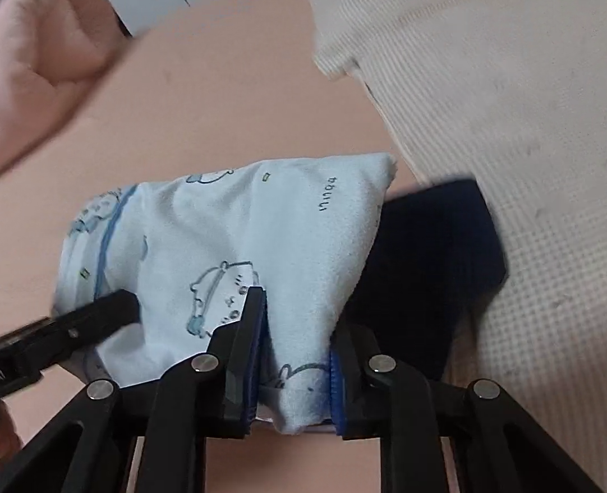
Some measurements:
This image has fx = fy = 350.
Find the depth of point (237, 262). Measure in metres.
0.143 metres

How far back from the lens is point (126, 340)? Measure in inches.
5.8 inches

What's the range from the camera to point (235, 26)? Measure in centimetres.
59.3 centimetres

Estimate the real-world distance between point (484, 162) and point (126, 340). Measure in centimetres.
25.6 centimetres

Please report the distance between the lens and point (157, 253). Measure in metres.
0.161 metres

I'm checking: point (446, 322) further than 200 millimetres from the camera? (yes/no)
No

